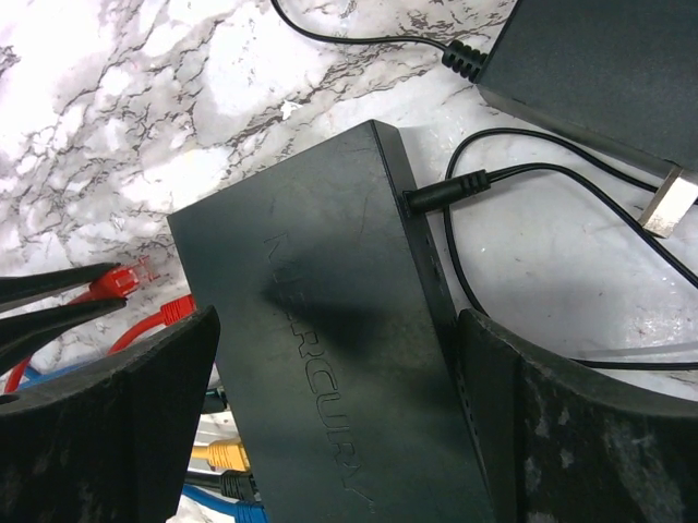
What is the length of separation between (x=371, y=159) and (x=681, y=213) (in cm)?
8.5

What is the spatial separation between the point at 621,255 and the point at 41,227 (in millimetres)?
308

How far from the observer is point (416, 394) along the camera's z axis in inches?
5.66

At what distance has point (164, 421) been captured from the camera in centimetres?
10.6

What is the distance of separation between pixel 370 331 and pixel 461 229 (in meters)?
0.05

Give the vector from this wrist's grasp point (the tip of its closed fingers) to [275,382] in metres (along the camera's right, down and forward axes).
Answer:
(-0.025, 0.027, 0.020)

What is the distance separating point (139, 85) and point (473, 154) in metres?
0.17

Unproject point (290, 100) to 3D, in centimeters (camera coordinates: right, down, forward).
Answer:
(-2.5, -6.7, 17.4)

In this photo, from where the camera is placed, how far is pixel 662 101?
9.7 centimetres

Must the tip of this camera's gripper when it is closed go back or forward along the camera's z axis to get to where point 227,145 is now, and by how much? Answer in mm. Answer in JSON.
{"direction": "forward", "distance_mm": 42}

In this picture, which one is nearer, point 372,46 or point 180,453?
point 180,453

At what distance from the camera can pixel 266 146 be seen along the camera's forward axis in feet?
0.60

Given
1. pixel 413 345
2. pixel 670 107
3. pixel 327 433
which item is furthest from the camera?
pixel 327 433

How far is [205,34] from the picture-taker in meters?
0.19

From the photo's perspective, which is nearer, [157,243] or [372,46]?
[372,46]

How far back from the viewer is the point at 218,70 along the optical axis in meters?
0.19

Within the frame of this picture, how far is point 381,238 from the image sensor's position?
0.459 feet

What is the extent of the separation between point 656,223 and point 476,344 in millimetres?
56

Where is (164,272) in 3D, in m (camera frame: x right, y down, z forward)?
(-0.098, 0.004, 0.222)

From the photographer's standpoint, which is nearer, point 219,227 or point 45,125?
point 219,227

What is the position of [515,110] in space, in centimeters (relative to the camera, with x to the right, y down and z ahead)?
(4.8, -4.6, 12.6)

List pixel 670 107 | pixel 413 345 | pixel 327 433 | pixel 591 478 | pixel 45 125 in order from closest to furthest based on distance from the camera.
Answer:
1. pixel 591 478
2. pixel 670 107
3. pixel 413 345
4. pixel 327 433
5. pixel 45 125

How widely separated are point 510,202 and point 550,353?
61 millimetres

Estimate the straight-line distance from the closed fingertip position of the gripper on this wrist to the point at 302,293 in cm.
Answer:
1.7

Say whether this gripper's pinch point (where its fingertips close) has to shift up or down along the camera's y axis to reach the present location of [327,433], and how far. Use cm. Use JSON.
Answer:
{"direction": "down", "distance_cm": 4.5}

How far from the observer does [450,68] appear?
0.429 ft

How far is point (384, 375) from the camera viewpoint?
148 mm
